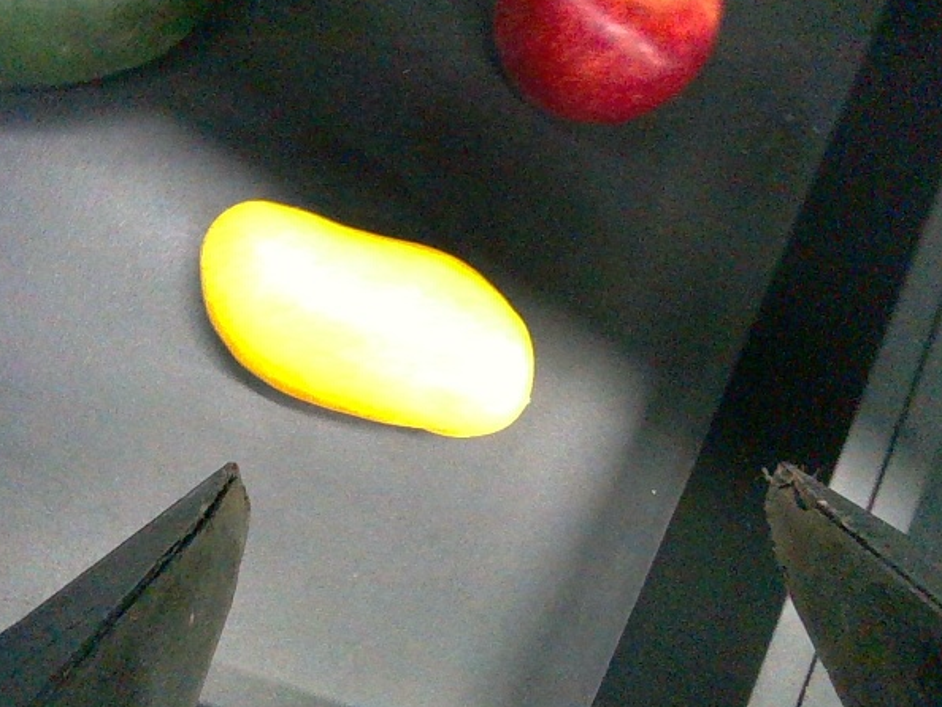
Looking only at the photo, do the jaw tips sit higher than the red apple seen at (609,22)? No.
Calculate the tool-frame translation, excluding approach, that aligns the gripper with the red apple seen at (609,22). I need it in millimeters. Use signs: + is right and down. (47, -56)
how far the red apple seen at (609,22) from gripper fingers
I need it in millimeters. 173
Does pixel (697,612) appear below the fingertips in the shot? Yes.
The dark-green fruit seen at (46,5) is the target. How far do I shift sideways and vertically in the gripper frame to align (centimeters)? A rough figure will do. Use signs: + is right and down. (-12, -6)
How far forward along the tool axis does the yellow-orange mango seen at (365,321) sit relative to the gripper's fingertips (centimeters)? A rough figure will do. 9
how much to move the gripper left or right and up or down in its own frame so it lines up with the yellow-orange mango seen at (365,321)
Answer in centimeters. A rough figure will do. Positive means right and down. (-3, 2)
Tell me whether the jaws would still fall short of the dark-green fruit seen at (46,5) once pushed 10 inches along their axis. No.
